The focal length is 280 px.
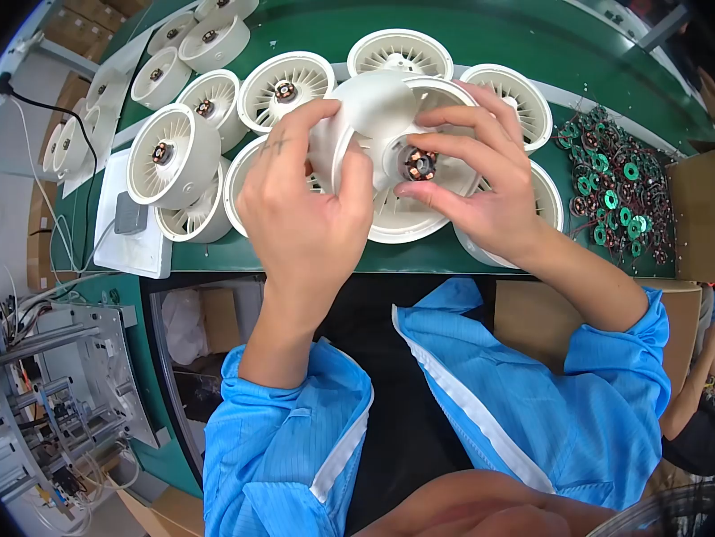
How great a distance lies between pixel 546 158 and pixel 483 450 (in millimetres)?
400

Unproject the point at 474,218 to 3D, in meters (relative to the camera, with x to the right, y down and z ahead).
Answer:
(0.090, -0.039, 0.195)

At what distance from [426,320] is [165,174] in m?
0.413

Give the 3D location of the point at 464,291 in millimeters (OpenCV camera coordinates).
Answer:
(193, 40, 470)

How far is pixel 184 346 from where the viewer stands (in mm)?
793

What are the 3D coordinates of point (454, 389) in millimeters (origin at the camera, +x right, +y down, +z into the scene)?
(85, 105, 211)

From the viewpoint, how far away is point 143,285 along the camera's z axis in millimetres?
417

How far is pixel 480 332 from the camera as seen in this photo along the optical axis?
1.141ft

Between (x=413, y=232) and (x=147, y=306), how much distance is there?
0.514 meters

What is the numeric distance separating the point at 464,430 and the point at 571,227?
0.346 meters

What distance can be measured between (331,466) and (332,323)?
364 millimetres

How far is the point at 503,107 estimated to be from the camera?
0.558 ft

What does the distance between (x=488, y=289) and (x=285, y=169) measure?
0.485 metres

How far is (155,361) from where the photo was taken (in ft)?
1.395

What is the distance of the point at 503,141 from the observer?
160 millimetres

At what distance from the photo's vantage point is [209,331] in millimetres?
943

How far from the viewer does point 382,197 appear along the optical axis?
244 millimetres

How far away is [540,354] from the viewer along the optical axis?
0.351 metres
